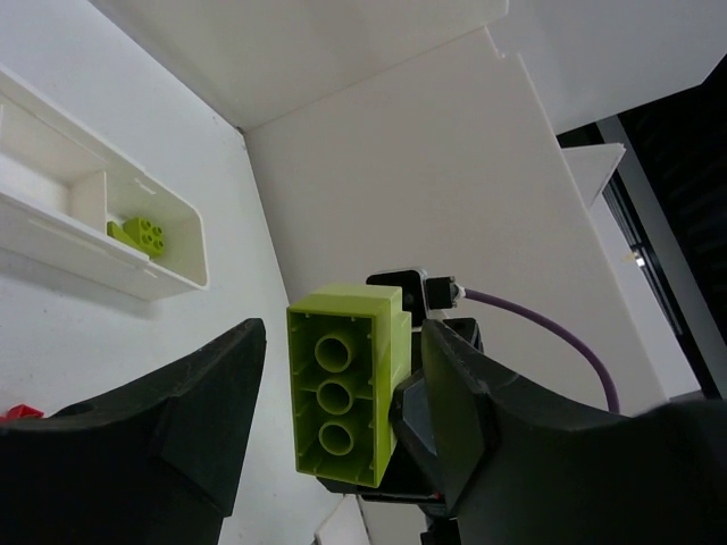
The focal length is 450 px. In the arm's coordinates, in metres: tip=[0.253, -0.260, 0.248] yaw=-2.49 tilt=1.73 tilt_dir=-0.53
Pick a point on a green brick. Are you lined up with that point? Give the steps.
Green brick: at (148, 235)
Going straight down, the gripper lands at: (348, 327)
Offset right in the picture ≈ -0.012 m
Offset up in the picture ≈ 0.277 m
Picture right, in the arm's axes = (cos(yaw), sin(yaw)) = (cos(-2.49), sin(-2.49)) = (-0.795, -0.606)
Picture up, in the arm's axes = (-sin(yaw), cos(yaw)) = (0.606, -0.795)
Move = offset right × picture right + offset up × picture up = -0.012 × (-0.795, -0.606) + 0.277 × (0.606, -0.795) = (0.177, -0.213) m
Goal = tip + move = (0.253, -0.260) + (0.177, -0.213) = (0.430, -0.473) m
Length of the move = √(0.177² + (-0.213)²) = 0.277 m
Lined up (within 0.02 m)? 0.277 ≥ 0.02, so no
